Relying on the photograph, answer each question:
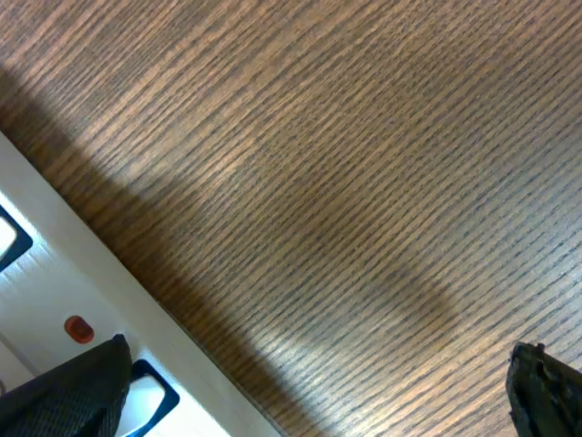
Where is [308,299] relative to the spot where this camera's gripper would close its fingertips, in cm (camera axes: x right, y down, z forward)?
(-0.2, -1.1, 2.2)

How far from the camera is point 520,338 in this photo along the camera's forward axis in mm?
109

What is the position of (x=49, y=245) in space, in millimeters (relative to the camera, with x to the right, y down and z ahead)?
(-59, 7, 101)

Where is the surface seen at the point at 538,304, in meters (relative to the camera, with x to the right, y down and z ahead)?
(0.071, 0.024, 0.107)

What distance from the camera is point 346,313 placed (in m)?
0.115

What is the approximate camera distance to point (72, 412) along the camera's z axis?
77 millimetres

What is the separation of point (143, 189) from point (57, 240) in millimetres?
26

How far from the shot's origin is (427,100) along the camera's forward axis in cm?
10.4

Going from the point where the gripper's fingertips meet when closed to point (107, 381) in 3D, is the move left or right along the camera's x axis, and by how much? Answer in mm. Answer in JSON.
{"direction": "left", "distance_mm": 47}

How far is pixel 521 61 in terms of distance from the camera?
3.91 inches

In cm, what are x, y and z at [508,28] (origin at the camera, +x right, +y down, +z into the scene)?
(5.7, -5.0, 9.9)

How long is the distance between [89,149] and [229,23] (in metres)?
0.055

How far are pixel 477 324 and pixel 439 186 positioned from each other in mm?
42

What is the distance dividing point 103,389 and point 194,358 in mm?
32

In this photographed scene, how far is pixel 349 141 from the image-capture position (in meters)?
0.109

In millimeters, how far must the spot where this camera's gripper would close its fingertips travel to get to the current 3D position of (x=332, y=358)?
25

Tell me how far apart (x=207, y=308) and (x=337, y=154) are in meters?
0.060

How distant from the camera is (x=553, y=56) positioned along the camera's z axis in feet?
0.320

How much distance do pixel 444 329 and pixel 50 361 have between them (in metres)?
0.105

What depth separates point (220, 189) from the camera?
0.116m

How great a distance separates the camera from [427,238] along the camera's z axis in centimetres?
11.0

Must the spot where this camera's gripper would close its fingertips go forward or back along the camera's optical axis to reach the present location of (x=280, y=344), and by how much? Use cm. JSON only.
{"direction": "forward", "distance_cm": 2.5}
